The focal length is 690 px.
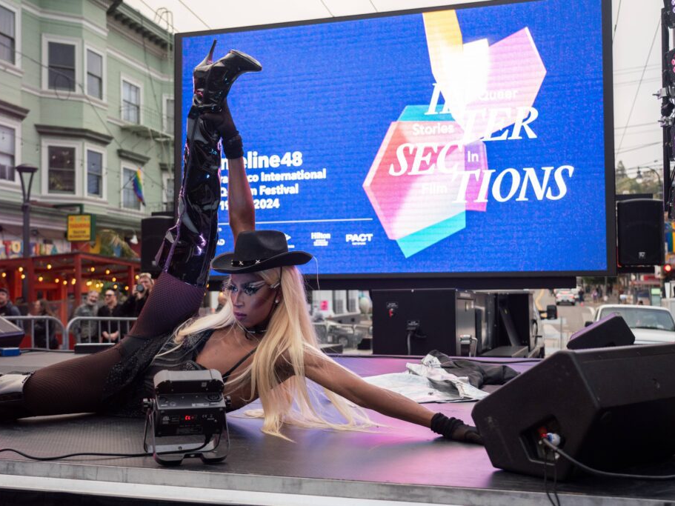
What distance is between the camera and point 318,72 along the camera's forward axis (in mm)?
6525

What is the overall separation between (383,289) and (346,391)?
396 cm

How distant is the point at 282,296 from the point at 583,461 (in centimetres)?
125

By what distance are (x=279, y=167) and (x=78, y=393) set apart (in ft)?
13.4

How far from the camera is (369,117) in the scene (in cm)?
636

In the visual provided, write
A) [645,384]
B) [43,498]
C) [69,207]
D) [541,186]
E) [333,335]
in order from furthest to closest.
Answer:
[69,207]
[333,335]
[541,186]
[43,498]
[645,384]

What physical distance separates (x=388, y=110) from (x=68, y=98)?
12.6 metres

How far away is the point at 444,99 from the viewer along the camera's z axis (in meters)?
6.15

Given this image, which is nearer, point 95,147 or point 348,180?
point 348,180

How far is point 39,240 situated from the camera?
1586cm

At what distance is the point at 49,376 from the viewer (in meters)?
2.73

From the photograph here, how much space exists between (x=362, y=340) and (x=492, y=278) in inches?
107

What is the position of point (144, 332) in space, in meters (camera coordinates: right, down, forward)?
(-0.81, 0.33, 2.87)

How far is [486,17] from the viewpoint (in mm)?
6153

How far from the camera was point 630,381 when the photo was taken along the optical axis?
1.78 meters

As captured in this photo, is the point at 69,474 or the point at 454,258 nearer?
the point at 69,474

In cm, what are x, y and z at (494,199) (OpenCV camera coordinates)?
(135, -46, 600)

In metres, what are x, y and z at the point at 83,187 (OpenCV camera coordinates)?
(-6.20, -1.59, 16.77)

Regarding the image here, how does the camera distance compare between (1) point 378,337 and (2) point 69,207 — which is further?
(2) point 69,207

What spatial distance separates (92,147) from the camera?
17207 mm

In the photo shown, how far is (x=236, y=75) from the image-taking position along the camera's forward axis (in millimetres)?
3063

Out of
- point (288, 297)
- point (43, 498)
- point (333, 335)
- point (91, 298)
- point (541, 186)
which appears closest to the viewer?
point (43, 498)

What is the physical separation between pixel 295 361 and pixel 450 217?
3.87m
